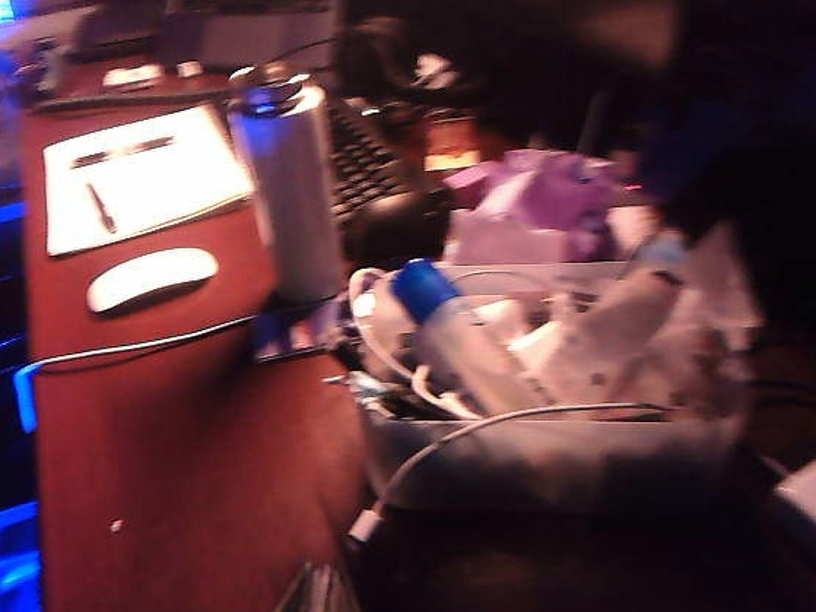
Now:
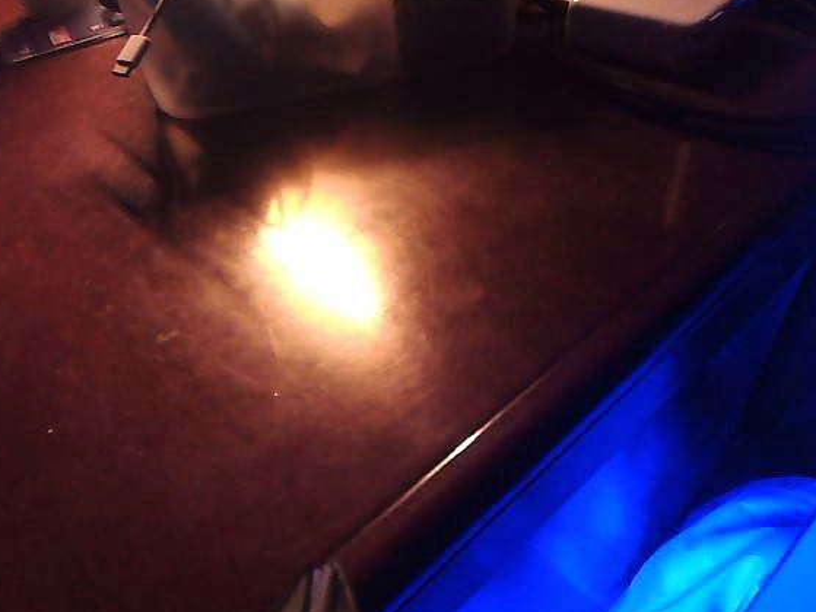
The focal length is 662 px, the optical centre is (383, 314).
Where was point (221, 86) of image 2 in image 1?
[430, 495]
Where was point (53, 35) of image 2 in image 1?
[295, 333]
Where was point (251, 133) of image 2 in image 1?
[449, 550]
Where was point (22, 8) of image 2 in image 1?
[273, 272]
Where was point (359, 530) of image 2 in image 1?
out of view
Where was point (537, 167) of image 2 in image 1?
out of view
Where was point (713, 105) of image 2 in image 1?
out of view
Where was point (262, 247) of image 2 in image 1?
out of view
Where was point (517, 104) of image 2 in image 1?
[707, 599]
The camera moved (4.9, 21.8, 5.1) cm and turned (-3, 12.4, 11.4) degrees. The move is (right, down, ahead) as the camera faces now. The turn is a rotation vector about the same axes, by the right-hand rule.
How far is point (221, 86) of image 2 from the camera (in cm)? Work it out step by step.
Match in image 1: (430, 495)
Lens distortion: small
With the camera's turn undone = (430, 495) rotated by (3, -12.4, -11.4) degrees = (319, 460)
Shift in y = 460 − 86 = 374 px
Pixels from centre = 460 − 314 = 146 px
Depth = (focal length × move down − pixels from centre × move ahead) ÷ shift = (662 × 21.8 − 146 × 5.1) ÷ 374 = (14431.6 − 744.6) ÷ 374 = 13687 ÷ 374 = 36.6 cm
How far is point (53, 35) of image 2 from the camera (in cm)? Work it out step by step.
Match in image 1: (295, 333)
Lens distortion: small
With the camera's turn undone = (295, 333) rotated by (3, -12.4, -11.4) degrees = (146, 331)
Shift in y = 331 − 35 = 296 px
Pixels from centre = 331 − 314 = 17 px
Depth = (focal length × move down − pixels from centre × move ahead) ÷ shift = (662 × 21.8 − 17 × 5.1) ÷ 296 = (14431.6 − 86.7) ÷ 296 = 14344.9 ÷ 296 = 48.5 cm
